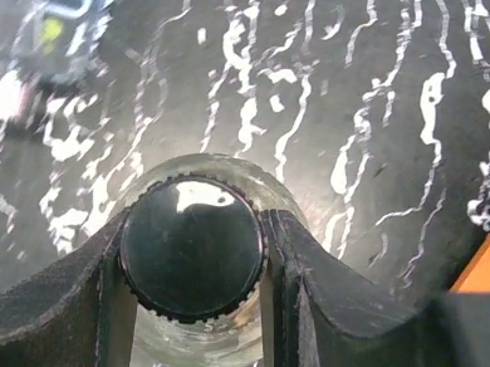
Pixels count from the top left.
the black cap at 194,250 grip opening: 28 mm
